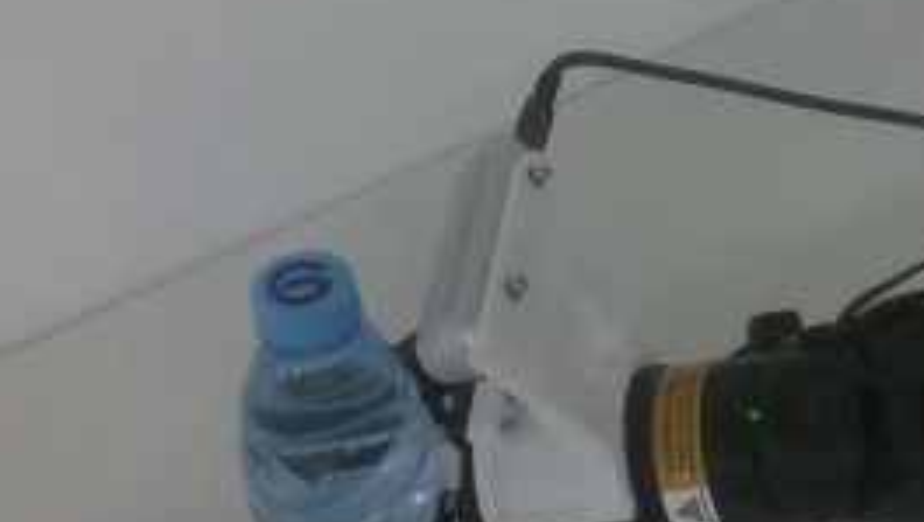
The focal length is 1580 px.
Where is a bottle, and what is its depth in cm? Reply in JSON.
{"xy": [341, 432], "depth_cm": 46.8}
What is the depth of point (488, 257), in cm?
43.7
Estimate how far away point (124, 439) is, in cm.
64.5
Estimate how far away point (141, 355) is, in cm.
67.9
